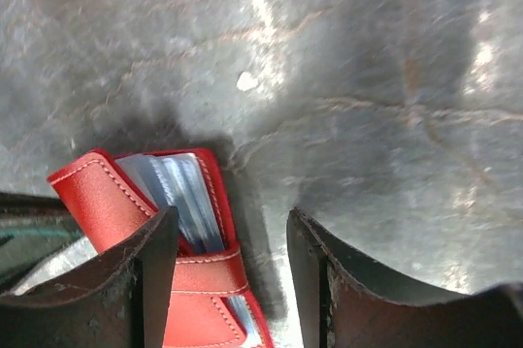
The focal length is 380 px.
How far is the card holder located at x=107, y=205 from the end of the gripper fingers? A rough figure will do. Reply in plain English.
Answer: The Euclidean distance from the gripper fingertips to the card holder located at x=107, y=205 is 5 centimetres.
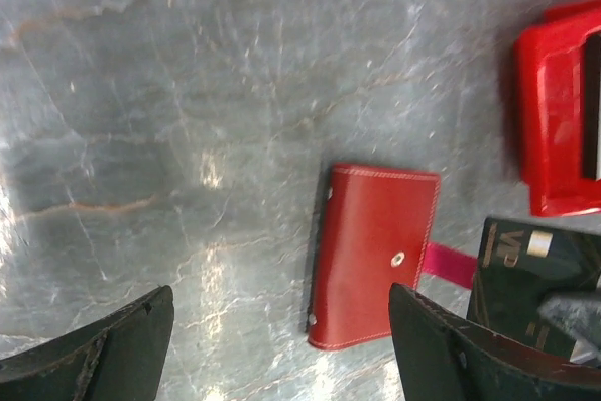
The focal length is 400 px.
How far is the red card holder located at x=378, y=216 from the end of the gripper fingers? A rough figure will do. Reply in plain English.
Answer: The Euclidean distance from the gripper fingertips to the red card holder located at x=378, y=216 is 9 centimetres.
